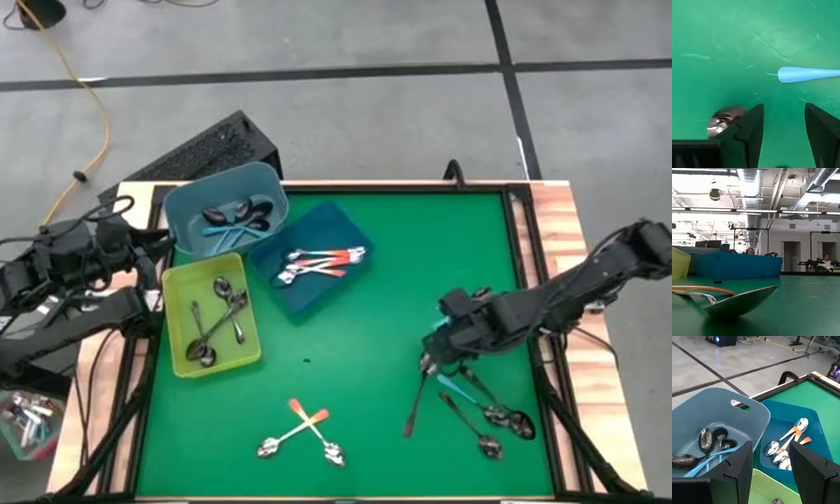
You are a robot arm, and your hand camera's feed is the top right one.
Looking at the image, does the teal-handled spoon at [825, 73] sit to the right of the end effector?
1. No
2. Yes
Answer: 2.
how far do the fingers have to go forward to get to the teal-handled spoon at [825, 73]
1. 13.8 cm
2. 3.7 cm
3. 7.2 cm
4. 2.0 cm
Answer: 3.
